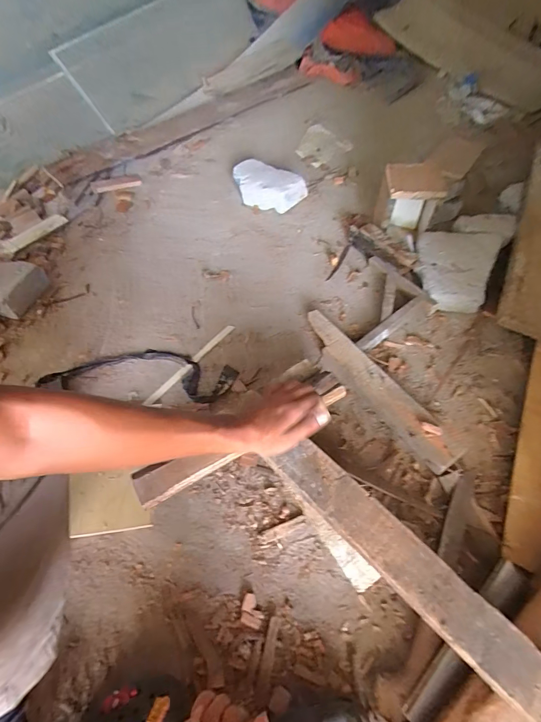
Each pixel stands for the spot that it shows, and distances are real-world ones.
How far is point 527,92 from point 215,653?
1887 millimetres

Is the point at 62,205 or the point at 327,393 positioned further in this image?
the point at 62,205

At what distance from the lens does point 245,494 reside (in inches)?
24.56

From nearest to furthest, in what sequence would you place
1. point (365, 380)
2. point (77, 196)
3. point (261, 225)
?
point (365, 380) < point (261, 225) < point (77, 196)

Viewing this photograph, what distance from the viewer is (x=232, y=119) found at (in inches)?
54.49

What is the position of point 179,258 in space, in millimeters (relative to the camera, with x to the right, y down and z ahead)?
(-244, -276, 955)

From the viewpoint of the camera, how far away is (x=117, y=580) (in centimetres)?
56.5

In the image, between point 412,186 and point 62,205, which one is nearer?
point 412,186

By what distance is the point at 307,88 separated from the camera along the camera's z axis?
1.53 metres

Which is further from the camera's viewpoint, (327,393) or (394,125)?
(394,125)

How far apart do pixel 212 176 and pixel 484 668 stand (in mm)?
1283

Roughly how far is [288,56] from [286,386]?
70.54 inches

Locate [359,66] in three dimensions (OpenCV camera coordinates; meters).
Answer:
(0.373, -1.242, 1.497)

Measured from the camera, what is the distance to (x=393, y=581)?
435 mm

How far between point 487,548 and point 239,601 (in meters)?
0.39

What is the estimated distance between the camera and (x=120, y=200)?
1097 millimetres

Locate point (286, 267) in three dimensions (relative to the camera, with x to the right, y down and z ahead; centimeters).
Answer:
(4.2, -23.8, 90.9)

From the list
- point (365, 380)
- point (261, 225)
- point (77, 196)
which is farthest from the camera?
point (77, 196)

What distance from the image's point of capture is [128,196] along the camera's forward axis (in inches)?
43.39

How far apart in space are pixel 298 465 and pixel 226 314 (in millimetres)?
448

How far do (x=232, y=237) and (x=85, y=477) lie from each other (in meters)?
0.70

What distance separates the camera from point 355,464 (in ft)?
2.08

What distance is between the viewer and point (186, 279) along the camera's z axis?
0.92 metres
